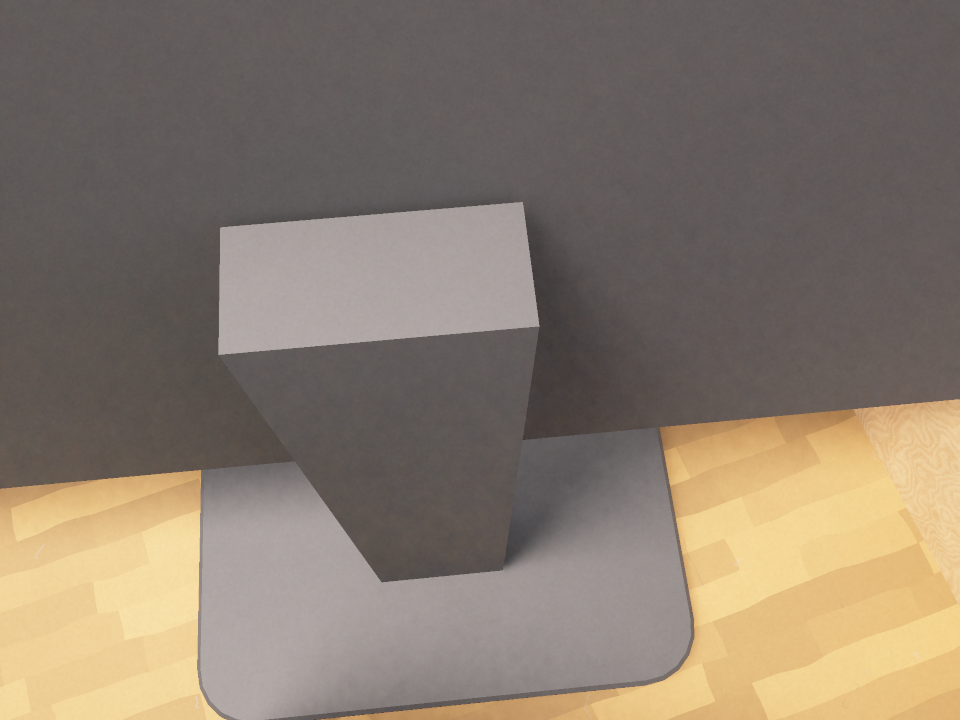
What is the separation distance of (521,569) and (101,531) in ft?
0.651

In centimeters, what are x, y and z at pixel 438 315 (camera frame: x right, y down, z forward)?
(-0.7, -0.8, 15.5)

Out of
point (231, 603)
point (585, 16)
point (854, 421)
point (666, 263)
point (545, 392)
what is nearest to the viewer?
point (585, 16)

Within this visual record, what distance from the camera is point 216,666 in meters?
0.389

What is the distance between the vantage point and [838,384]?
11.26 inches

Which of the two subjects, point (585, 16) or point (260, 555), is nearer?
point (585, 16)

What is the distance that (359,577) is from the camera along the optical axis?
403 mm

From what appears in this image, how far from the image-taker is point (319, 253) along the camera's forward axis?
0.523 feet

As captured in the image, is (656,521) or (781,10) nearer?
(781,10)

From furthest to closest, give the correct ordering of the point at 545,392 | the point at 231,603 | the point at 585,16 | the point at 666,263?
the point at 231,603 → the point at 545,392 → the point at 666,263 → the point at 585,16

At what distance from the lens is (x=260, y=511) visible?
1.360 ft

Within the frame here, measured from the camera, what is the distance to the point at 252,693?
0.385 meters

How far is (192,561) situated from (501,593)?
14.5 centimetres

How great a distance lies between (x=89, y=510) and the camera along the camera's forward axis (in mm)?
425

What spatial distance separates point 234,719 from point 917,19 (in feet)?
1.196

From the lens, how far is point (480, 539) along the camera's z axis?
330 mm

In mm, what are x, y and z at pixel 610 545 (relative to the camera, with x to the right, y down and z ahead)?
(60, 85, 409)

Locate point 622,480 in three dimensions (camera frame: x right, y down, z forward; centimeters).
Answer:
(6.7, 5.7, 42.0)

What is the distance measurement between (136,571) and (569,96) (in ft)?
1.160

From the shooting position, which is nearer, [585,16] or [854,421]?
[585,16]

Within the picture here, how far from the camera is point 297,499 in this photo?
0.417 m

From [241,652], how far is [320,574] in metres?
0.047

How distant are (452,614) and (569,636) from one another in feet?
0.172
